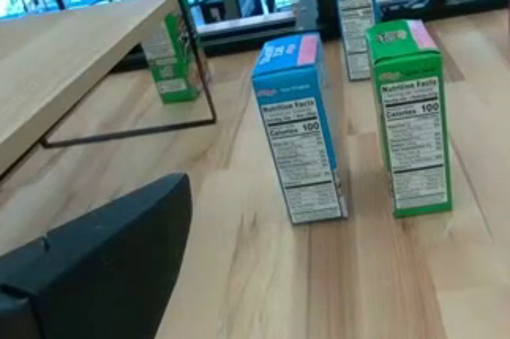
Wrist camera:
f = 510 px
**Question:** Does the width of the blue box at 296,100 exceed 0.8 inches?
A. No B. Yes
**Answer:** B

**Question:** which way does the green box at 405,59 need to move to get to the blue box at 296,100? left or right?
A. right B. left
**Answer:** B

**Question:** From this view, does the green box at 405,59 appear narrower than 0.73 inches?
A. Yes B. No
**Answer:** B

